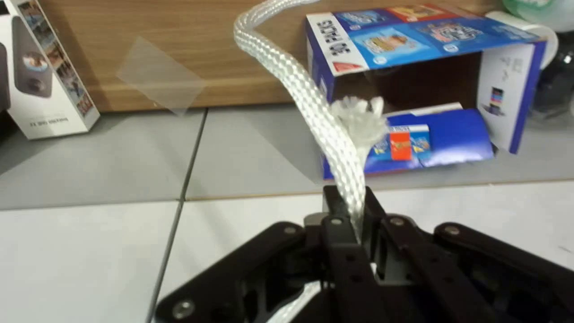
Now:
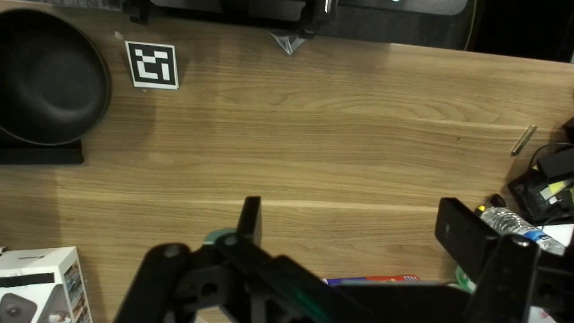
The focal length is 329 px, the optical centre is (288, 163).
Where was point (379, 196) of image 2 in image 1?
out of view
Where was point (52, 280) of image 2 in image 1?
[6, 11]
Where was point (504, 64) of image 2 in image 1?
out of view
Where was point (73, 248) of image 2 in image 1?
out of view
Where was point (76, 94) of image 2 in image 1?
out of view
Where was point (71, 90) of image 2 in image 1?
out of view
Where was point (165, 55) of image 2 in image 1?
out of view
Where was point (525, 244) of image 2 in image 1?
on the gripper
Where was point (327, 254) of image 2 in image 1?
out of view
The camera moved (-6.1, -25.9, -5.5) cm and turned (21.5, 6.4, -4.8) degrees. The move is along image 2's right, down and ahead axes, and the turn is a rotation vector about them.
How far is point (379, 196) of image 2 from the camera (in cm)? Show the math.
In image 1: out of view, so can't triangulate
Depth by eye ≈ 61.6 cm
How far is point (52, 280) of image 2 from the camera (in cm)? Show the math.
In image 1: (6, 11)
Lens distortion: small
With the camera's turn undone = (6, 11) rotated by (-21.5, -6.4, 4.8) degrees = (-18, 113)
Parallax in y = 113 − 280 = -167 px
Pixels from centre = 113 − 163 = -50 px
Depth = (focal length × move down − pixels from centre × move ahead) / parallax = (329 × (-25.9) − (-50) × (-5.5)) / (-167) = (-8521.1 − 275) / (-167) = -8796.1 / (-167) = 52.7 cm
